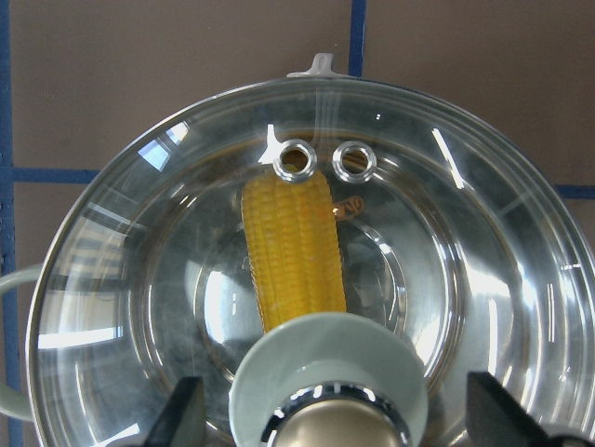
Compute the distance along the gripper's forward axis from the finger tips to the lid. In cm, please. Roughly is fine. 5
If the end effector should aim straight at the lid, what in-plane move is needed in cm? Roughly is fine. 9 left, 4 up
